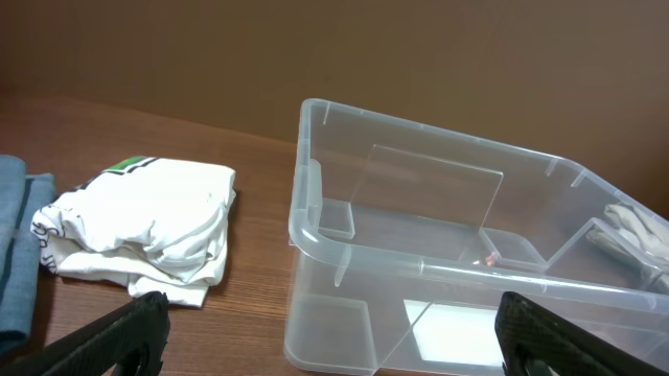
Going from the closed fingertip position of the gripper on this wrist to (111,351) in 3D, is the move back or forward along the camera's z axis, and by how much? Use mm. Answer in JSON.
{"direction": "back", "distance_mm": 24}

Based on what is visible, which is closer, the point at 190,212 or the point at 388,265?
the point at 388,265

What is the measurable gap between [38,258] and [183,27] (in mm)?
393

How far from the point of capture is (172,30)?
0.515 m

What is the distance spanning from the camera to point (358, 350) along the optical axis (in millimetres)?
264

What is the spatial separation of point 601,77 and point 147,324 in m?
0.748

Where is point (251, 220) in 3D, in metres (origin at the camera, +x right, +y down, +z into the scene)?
(-0.099, 0.038, 0.399)

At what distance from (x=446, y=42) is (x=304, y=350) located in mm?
499

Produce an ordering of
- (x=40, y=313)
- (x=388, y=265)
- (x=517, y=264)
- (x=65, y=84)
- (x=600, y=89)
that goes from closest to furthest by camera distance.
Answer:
(x=388, y=265) < (x=40, y=313) < (x=517, y=264) < (x=65, y=84) < (x=600, y=89)

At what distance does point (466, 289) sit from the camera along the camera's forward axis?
23.2 cm

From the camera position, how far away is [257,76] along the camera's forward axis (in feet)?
1.828

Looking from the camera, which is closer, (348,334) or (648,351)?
(348,334)

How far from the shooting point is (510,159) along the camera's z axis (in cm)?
46.2

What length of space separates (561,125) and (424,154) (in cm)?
35.7

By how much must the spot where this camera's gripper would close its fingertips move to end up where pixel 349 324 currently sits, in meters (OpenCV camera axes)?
(0.012, 0.069, 0.160)

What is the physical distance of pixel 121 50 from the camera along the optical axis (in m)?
0.525

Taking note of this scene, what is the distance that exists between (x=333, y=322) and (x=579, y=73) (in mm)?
609

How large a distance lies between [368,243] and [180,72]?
0.410 m

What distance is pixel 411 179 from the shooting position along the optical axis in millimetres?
470

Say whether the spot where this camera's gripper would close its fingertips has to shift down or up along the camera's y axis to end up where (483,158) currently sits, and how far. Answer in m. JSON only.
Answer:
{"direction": "up", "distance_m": 0.076}

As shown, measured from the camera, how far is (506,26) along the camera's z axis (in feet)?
1.743

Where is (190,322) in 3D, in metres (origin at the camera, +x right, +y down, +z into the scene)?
(-0.115, 0.106, 0.269)

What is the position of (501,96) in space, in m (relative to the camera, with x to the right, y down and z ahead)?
(0.291, -0.163, 0.594)

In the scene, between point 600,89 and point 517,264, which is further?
point 600,89

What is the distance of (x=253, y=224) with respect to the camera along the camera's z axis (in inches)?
15.61

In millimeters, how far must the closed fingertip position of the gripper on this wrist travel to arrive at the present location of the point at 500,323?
47

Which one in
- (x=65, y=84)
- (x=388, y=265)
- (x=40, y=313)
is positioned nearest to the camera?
(x=388, y=265)
